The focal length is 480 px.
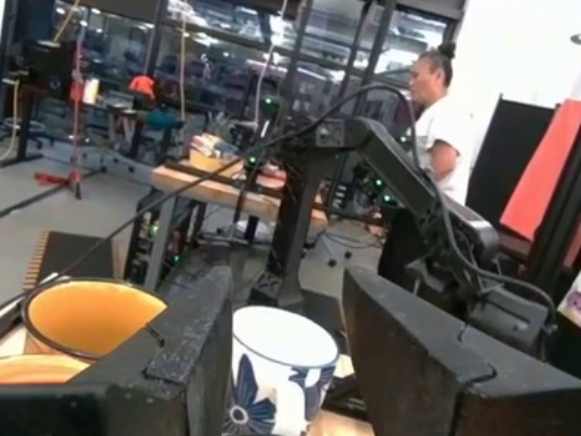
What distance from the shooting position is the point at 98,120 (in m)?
4.61

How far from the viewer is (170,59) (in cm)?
454.6

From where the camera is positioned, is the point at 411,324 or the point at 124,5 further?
the point at 124,5

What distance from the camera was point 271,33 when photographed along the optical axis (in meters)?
4.60

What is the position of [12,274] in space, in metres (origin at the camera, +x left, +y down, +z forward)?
(1.527, 0.309, 2.490)

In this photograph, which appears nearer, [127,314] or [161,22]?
[127,314]

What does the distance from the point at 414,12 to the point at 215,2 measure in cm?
194.8

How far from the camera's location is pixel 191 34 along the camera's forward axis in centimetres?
452.8

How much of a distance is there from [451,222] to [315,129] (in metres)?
0.21

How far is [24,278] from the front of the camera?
2.50 metres

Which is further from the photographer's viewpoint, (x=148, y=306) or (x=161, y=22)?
(x=161, y=22)

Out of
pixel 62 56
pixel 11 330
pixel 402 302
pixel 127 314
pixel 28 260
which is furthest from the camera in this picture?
pixel 62 56

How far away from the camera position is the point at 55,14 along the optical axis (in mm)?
4317

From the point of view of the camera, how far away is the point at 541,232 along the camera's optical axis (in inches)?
29.12

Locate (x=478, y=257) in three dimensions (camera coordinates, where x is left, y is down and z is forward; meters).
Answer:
(-0.206, 0.044, 0.552)

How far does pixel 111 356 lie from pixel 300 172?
0.61 m

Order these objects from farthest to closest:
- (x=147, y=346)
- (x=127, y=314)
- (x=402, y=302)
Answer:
(x=127, y=314)
(x=402, y=302)
(x=147, y=346)

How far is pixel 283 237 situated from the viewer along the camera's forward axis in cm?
69.3

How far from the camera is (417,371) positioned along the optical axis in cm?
7.3

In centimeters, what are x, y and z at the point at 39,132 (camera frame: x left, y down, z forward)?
(253.8, -86.4, 456.9)

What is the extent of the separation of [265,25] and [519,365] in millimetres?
4906

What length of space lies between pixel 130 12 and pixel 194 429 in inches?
197.28

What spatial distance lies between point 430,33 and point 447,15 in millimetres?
215
